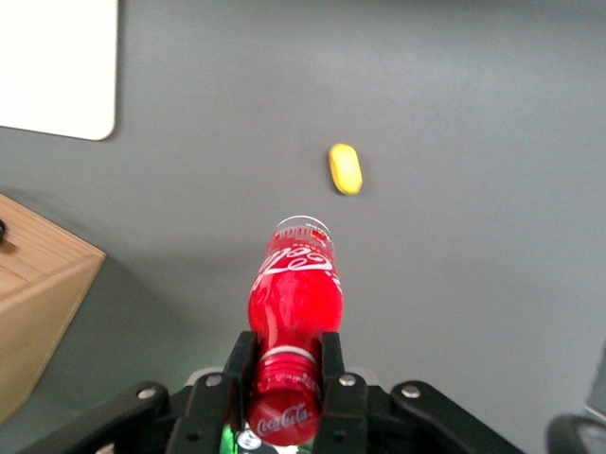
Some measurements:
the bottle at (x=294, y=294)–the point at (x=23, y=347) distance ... 59.2 cm
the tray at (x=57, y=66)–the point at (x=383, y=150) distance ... 55.5 cm
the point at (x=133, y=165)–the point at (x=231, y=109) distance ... 19.8 cm
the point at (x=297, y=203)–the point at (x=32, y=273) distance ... 41.0 cm
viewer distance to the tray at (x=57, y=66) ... 58.6 cm
